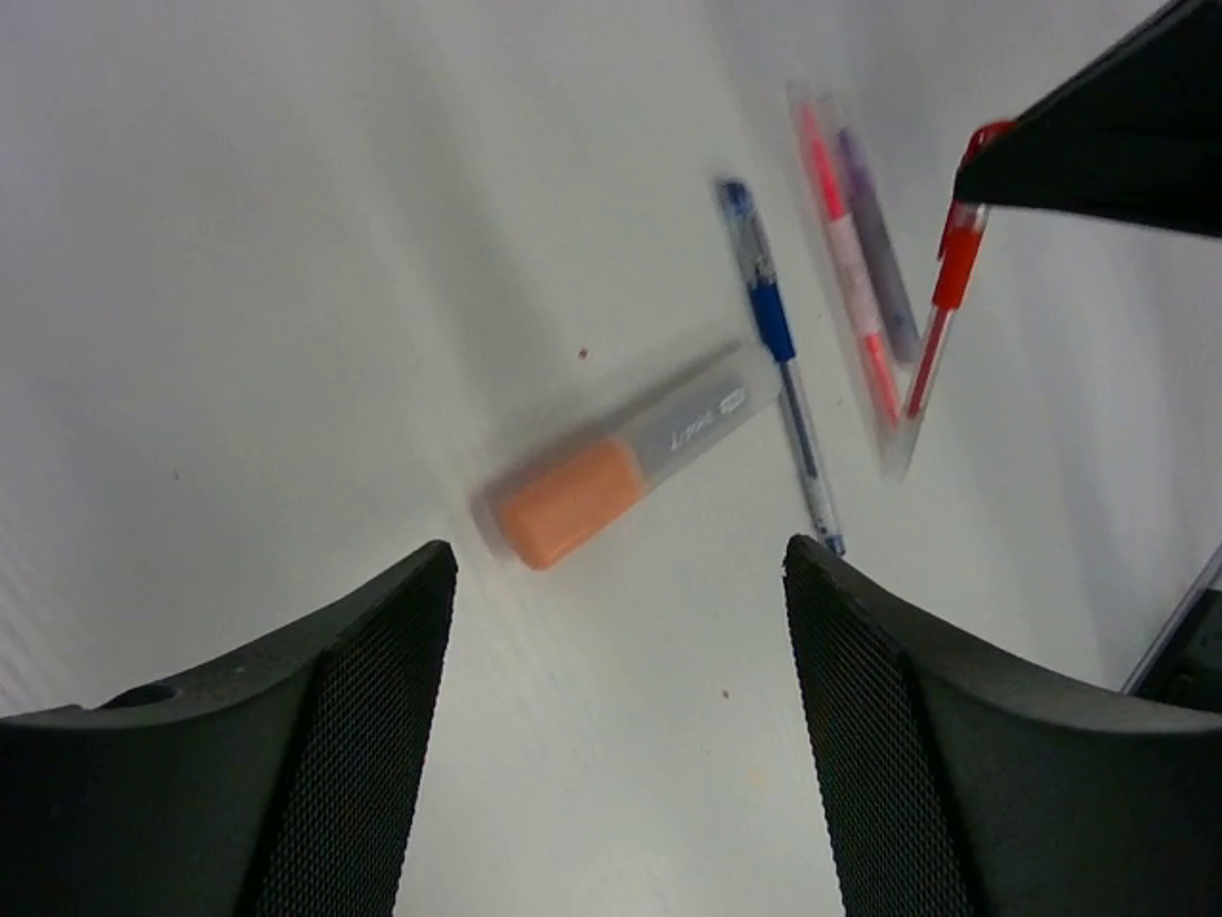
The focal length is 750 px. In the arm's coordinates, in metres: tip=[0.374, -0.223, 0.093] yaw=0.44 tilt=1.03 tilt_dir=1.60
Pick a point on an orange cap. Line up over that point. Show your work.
Orange cap: at (548, 516)
Where the gripper would land: (459, 531)
Error right in the image ~ 0.021 m
Error up in the image ~ 0.005 m
Image right, in the arm's axes = (cos(yaw), sin(yaw)) = (cos(0.44), sin(0.44)) = (0.905, 0.426)
Image up, in the arm's axes = (-sin(yaw), cos(yaw)) = (-0.426, 0.905)
Move = error right * image right + error up * image up = 0.021 * (0.905, 0.426) + 0.005 * (-0.426, 0.905) = (0.017, 0.013) m
Goal = tip + move = (0.374, -0.223) + (0.017, 0.013) = (0.391, -0.210) m
Length of the move = sqrt(0.017**2 + 0.013**2) = 0.021 m
Lined up before the move (within 0.02 m)? 0.021 >= 0.02, so no
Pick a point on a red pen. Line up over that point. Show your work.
Red pen: at (965, 218)
Where the gripper would land: (459, 531)
Error right in the image ~ 0.159 m
Error up in the image ~ 0.104 m
Image right, in the arm's axes = (cos(yaw), sin(yaw)) = (cos(0.44), sin(0.44)) = (0.905, 0.426)
Image up, in the arm's axes = (-sin(yaw), cos(yaw)) = (-0.426, 0.905)
Move = error right * image right + error up * image up = 0.159 * (0.905, 0.426) + 0.104 * (-0.426, 0.905) = (0.100, 0.162) m
Goal = tip + move = (0.374, -0.223) + (0.100, 0.162) = (0.474, -0.061) m
Length of the move = sqrt(0.100**2 + 0.162**2) = 0.190 m
Lined up before the move (within 0.02 m)? 0.190 >= 0.02, so no
